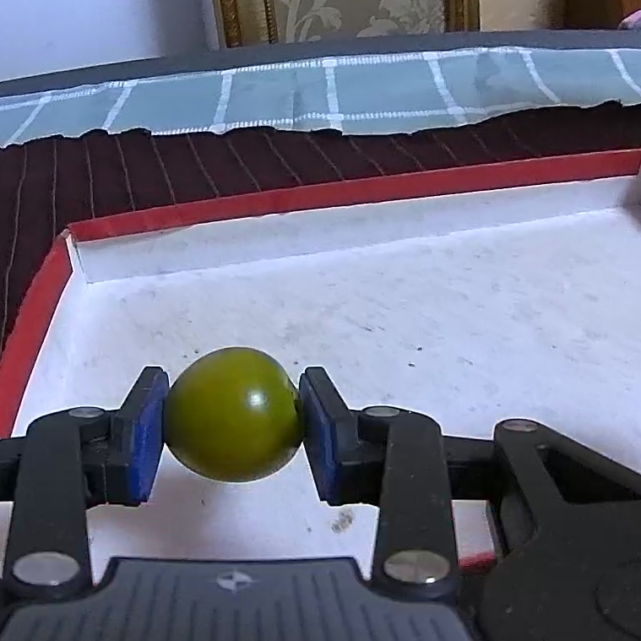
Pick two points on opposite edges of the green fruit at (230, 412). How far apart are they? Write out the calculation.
True span ≈ 3.0 cm
Edge pixels: (223, 349), (239, 481)
Span in pixels = sqrt((239 - 223)^2 + (481 - 349)^2) = 133 px
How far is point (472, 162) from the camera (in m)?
0.37
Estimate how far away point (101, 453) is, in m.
0.10
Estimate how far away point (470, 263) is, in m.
0.28
